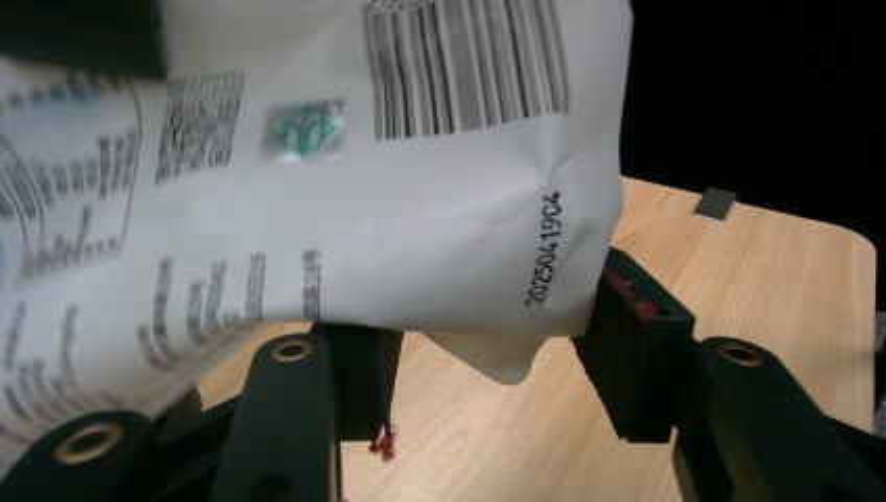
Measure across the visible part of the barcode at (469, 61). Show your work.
Physical span ~ 2.5 cm
Edge pixels: (373, 71), (562, 52)
Span in pixels = sqrt((562 - 373)**2 + (71 - 52)**2) = 190 px
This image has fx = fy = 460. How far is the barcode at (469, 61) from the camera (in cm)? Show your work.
Distance from the camera = focal length * physical span / span in pixels = 460 * 2.5 / 190 = 6.1 cm
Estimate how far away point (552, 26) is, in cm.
5.7
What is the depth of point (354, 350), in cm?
6.7
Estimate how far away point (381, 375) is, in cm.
6.9
